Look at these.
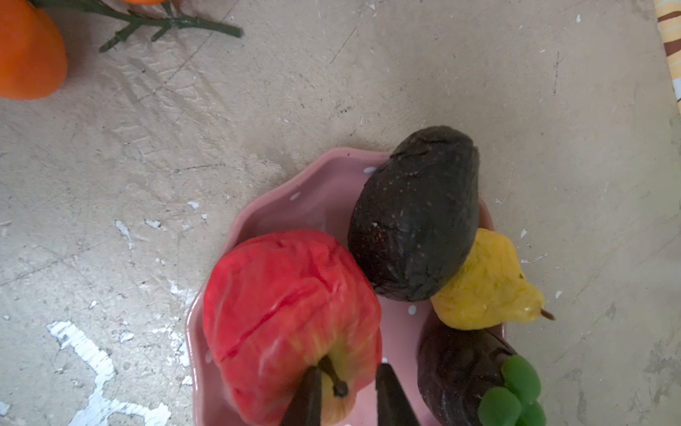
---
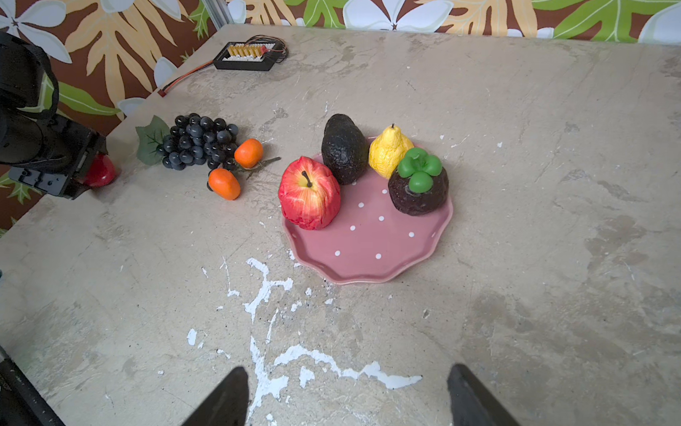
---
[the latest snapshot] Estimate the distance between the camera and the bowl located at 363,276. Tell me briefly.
Roughly 29.7 centimetres from the viewpoint.
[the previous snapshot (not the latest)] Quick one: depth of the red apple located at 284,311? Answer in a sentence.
It's roughly 8.8 centimetres from the lens.
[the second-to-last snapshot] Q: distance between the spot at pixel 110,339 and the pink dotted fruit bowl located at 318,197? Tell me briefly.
Estimated: 12.1 centimetres.
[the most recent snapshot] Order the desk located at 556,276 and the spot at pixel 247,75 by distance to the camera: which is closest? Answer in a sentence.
The desk located at 556,276 sits closer.
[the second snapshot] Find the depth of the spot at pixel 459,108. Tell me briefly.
Depth: 40.6 centimetres.
